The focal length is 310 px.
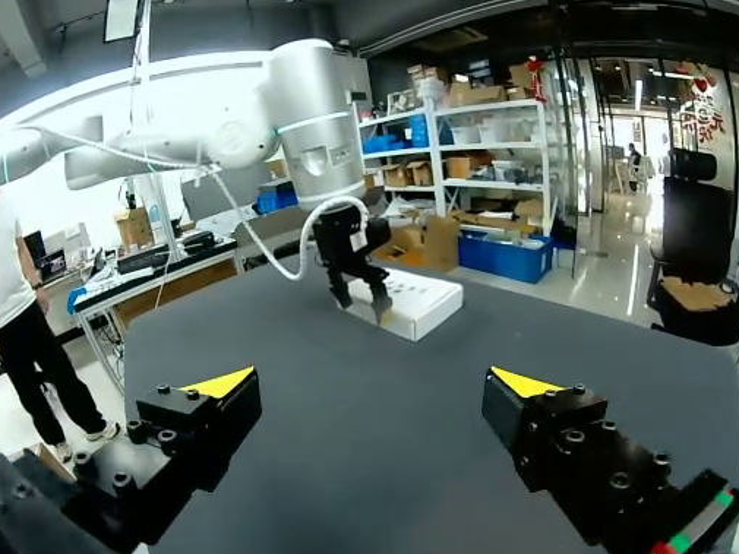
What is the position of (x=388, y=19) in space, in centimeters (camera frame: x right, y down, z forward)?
(20.3, -295.6, 262.7)

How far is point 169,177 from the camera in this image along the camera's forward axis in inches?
106.20

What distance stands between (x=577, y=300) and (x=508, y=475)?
2.03 metres

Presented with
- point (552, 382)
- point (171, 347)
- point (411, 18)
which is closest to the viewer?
point (552, 382)

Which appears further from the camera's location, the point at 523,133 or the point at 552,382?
the point at 523,133

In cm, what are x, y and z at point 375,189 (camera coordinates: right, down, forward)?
(4.8, -73.6, 251.8)

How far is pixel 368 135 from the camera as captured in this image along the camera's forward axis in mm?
3784

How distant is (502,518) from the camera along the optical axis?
185 millimetres

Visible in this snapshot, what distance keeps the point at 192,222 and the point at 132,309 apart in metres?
1.33

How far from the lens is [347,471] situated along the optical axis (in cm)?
26.7

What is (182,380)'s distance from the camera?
42.4cm

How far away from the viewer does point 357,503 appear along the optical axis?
0.23m

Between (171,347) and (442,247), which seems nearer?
(171,347)

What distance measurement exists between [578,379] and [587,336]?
104mm

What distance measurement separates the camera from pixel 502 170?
2.52 m

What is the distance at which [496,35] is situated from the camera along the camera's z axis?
2980 mm

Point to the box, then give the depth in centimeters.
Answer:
[414, 304], 49.9 centimeters

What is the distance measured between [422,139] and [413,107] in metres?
0.43
